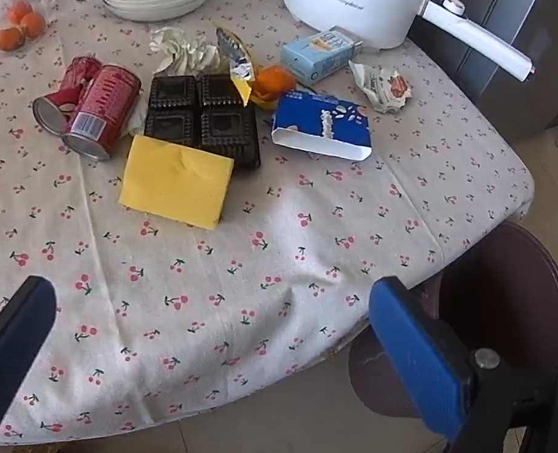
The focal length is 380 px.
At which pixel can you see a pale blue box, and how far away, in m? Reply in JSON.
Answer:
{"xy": [316, 53], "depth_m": 0.413}

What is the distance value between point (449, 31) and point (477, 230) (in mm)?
315

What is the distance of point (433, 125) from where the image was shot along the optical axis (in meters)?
0.46

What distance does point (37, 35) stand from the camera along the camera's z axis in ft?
1.29

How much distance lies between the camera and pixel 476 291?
21.53 inches

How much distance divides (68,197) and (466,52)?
0.70 meters

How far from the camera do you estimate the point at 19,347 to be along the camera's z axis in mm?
77

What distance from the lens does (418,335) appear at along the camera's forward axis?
89 millimetres

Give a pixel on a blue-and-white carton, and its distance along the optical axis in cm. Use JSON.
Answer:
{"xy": [322, 127], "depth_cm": 33.8}

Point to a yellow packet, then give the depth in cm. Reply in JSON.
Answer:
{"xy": [176, 181], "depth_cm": 29.2}

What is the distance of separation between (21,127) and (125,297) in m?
0.23

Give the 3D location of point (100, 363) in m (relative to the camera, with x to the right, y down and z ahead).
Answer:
(-0.126, 0.107, 0.244)

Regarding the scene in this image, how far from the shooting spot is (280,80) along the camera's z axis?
1.116 feet

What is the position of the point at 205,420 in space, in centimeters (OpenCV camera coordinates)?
(-9.8, 30.3, 51.7)

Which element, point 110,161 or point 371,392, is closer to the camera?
point 110,161

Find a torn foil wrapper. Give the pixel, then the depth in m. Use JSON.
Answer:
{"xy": [234, 53], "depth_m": 0.351}

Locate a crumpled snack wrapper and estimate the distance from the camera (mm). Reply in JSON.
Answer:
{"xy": [383, 87], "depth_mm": 461}

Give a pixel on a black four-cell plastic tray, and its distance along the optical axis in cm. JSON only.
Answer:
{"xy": [200, 117], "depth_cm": 34.5}

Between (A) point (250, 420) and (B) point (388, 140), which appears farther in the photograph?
(A) point (250, 420)

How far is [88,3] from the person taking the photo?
0.44 metres

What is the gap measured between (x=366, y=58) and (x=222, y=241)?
0.36 metres

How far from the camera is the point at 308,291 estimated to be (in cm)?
29.8

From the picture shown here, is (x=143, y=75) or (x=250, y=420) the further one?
(x=250, y=420)
